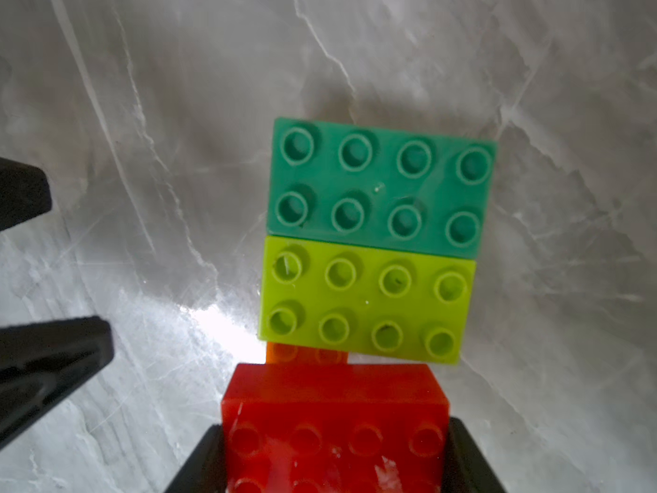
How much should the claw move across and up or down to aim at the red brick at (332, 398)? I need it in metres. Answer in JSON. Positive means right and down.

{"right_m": 0.005, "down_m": -0.019}

